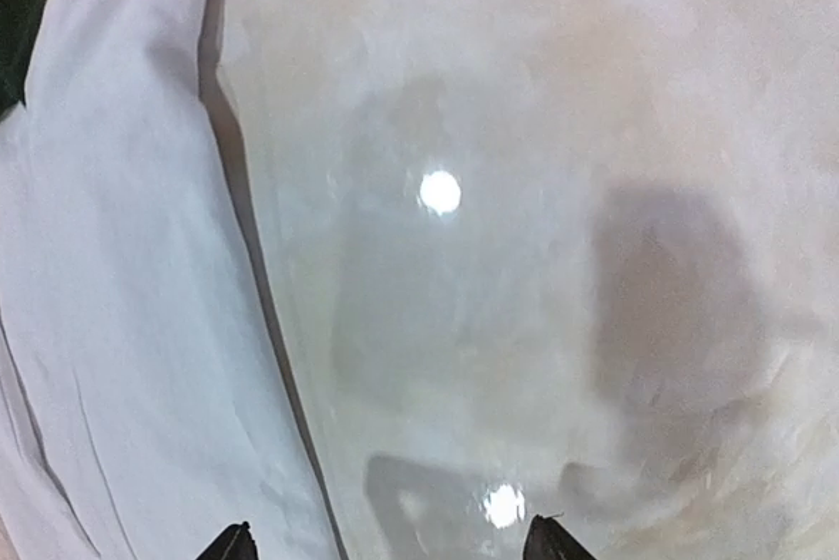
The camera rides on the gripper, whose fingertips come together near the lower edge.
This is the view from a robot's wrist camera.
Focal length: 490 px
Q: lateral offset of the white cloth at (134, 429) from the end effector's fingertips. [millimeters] 97 to the left
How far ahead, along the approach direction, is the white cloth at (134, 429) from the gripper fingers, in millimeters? 67
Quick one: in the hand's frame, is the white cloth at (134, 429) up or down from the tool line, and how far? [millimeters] 28 down
